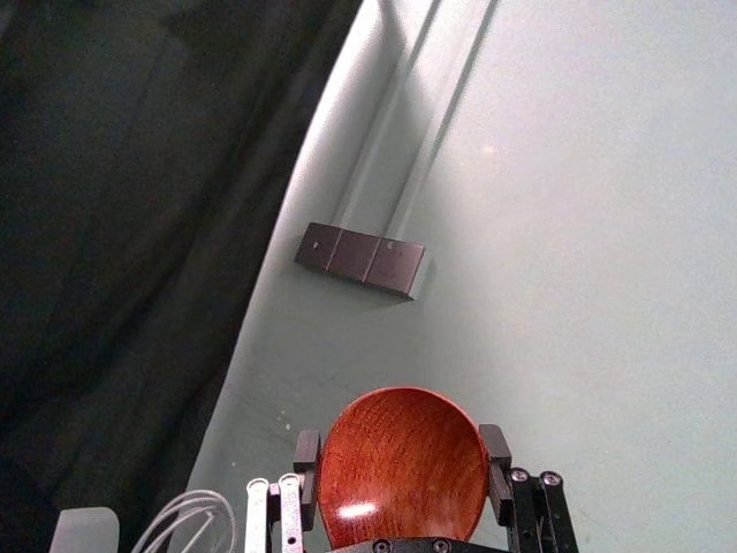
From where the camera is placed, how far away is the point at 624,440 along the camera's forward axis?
0.574 meters

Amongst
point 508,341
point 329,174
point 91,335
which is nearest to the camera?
point 508,341

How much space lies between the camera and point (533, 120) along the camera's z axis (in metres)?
0.777

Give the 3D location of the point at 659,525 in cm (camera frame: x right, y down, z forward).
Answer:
(34.5, 29.4, 53.2)

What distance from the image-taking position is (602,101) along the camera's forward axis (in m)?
0.728

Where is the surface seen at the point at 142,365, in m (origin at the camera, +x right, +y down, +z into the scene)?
(-0.411, 0.161, 0.821)

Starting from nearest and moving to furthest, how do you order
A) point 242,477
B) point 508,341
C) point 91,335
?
point 508,341 → point 91,335 → point 242,477

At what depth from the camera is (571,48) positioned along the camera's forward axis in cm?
78.3

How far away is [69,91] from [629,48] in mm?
878

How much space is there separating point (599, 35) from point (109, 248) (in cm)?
90.1

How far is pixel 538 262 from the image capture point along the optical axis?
699mm

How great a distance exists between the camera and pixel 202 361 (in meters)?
0.846

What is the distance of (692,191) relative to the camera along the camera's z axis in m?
0.625

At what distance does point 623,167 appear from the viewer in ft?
2.232

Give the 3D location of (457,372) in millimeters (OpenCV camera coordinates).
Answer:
(140, 148, 704)

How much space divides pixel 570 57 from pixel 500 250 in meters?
0.368

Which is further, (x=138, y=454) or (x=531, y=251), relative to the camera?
(x=138, y=454)

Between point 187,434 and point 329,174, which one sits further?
point 329,174

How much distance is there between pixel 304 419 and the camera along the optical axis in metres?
0.813

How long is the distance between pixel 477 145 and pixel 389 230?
219mm

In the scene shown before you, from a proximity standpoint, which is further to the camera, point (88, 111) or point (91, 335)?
point (91, 335)

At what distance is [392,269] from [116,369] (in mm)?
520

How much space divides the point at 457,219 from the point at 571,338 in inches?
10.74
